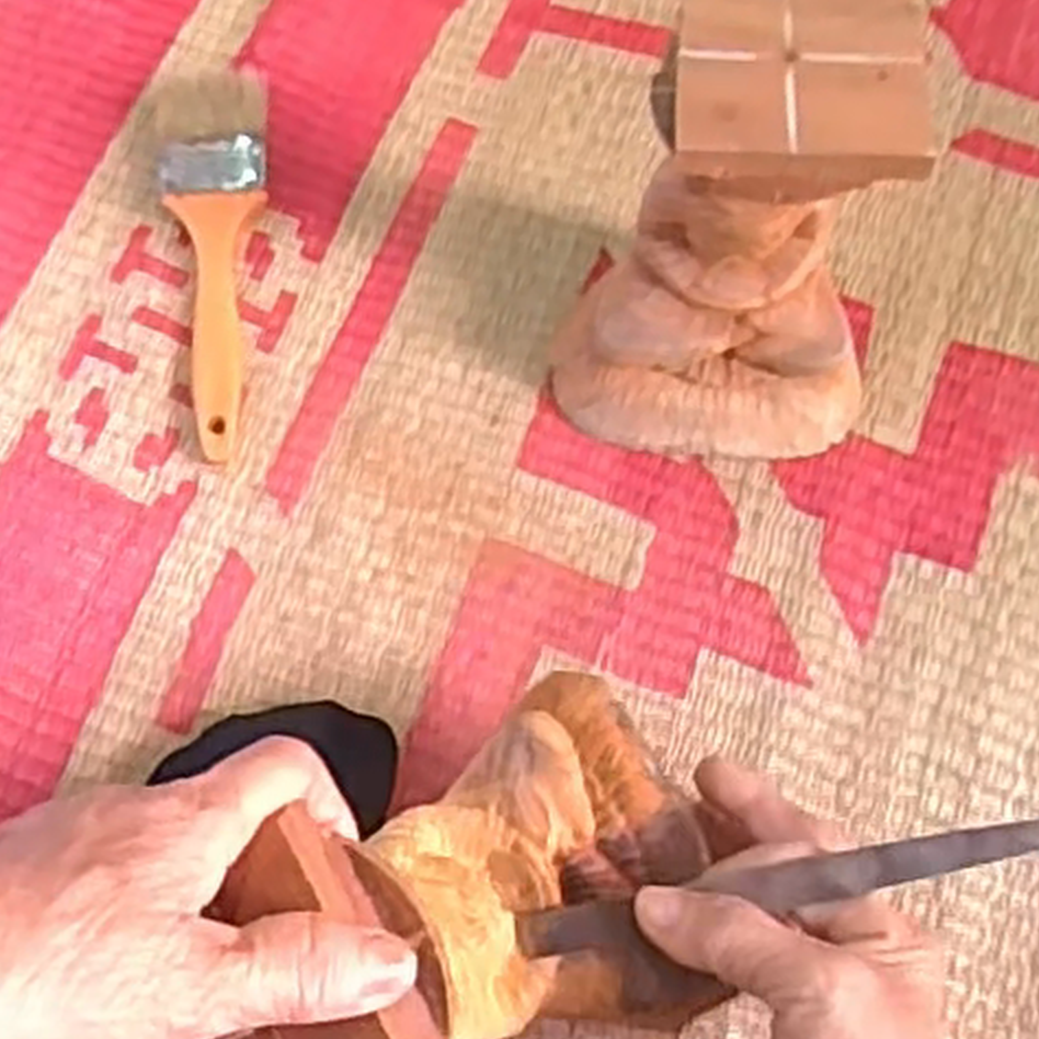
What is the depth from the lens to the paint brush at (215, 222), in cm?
57.9
